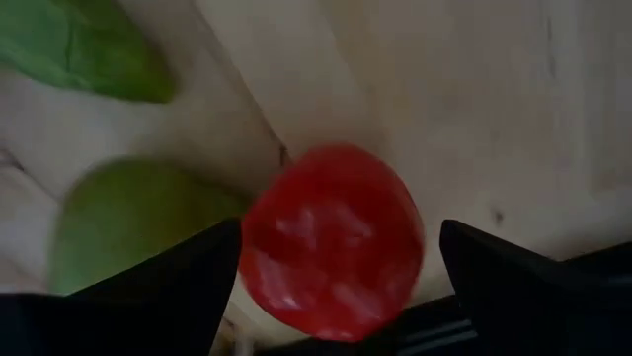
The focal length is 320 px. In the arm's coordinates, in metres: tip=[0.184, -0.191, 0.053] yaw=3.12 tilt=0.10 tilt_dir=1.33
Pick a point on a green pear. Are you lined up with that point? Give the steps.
Green pear: at (139, 206)
Spot straight below the gripper: (346, 227)
Error right in the picture ≈ -0.087 m
Error up in the picture ≈ -0.005 m (measured parallel to the ground, though from here the point appears above the landing spot)
Picture right, in the arm's axes = (cos(yaw), sin(yaw)) = (cos(3.12), sin(3.12)) = (-1.000, 0.022)
Picture up, in the arm's axes = (-sin(yaw), cos(yaw)) = (-0.022, -1.000)
Move = error right · picture right + error up · picture up = -0.087 · (-1.000, 0.022) + (-0.005) · (-0.022, -1.000) = (0.087, 0.003) m
Goal = tip + move = (0.184, -0.191) + (0.087, 0.003) = (0.271, -0.188) m
Distance to move = √(0.087² + 0.003²) = 0.087 m
Lined up (within 0.02 m)? 0.087 ≥ 0.02, so no
